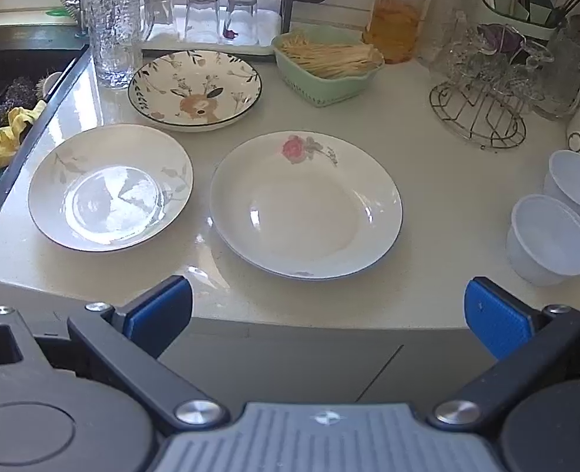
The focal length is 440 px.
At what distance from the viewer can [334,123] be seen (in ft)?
1.91

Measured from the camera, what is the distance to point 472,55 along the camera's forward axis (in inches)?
22.43

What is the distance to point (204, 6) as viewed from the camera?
24.58 inches

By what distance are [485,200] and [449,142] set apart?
11.1cm

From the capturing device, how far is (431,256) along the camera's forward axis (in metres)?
0.46

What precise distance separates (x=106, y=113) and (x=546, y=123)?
2.310 feet

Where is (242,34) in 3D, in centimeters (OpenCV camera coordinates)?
(-8.1, -31.8, 65.2)

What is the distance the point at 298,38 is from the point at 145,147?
0.29 meters

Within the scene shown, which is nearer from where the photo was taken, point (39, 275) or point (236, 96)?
point (39, 275)

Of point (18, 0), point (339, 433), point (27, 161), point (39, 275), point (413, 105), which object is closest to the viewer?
point (339, 433)

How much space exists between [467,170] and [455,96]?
174 millimetres

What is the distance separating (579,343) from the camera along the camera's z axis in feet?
0.27

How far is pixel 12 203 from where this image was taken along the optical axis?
1.437ft

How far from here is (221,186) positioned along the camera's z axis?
457mm

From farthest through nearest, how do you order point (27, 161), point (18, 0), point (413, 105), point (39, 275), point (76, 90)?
1. point (18, 0)
2. point (413, 105)
3. point (76, 90)
4. point (27, 161)
5. point (39, 275)

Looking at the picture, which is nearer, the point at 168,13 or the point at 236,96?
the point at 236,96

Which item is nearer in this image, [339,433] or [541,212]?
[339,433]

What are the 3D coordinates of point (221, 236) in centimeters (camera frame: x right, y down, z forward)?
(-7.0, 0.2, 44.8)

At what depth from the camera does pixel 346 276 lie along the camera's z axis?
15.70 inches

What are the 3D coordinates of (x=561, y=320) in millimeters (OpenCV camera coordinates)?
(62, 22, 87)

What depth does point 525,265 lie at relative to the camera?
43.3 cm

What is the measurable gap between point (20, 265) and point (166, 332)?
362 mm

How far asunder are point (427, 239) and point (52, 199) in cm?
41.7
